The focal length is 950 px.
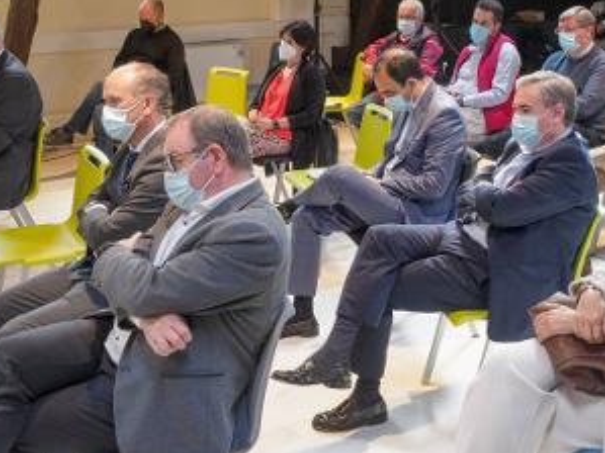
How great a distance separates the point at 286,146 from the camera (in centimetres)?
497

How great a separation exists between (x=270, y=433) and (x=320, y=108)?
7.26 feet

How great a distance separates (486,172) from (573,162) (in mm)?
459

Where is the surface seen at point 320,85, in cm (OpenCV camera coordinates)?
(10, -74, 498)

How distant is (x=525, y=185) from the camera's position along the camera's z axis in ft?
9.39

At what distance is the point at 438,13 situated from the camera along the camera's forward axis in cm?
869

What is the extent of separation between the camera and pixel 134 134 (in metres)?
3.20

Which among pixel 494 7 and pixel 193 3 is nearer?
pixel 494 7

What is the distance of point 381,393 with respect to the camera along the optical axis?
341cm

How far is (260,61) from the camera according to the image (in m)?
9.00

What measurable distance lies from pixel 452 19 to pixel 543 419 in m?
7.94

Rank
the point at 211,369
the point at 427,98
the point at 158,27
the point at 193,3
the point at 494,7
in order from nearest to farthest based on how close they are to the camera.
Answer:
the point at 211,369 < the point at 427,98 < the point at 494,7 < the point at 158,27 < the point at 193,3

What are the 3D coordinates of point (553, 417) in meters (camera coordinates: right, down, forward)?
(0.58, 0.44, 2.22)

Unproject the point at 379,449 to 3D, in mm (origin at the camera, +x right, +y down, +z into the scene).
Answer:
(246, 708, 3073)

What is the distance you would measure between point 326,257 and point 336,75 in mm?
4637

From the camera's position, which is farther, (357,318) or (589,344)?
(357,318)

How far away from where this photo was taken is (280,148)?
495cm

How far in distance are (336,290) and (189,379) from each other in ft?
7.89

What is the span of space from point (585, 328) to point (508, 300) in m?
0.77

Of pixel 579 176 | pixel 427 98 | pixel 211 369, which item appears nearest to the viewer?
pixel 211 369

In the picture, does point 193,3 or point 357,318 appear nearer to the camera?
point 357,318

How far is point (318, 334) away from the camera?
3944mm

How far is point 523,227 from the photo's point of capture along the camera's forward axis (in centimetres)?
294
